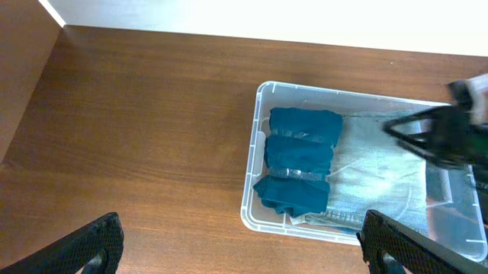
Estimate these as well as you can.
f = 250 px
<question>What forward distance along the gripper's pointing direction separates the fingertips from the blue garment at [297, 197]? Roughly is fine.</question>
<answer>27cm</answer>
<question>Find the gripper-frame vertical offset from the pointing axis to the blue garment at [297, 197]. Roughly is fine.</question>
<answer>21cm down</answer>
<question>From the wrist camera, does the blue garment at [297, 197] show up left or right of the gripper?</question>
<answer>Right</answer>
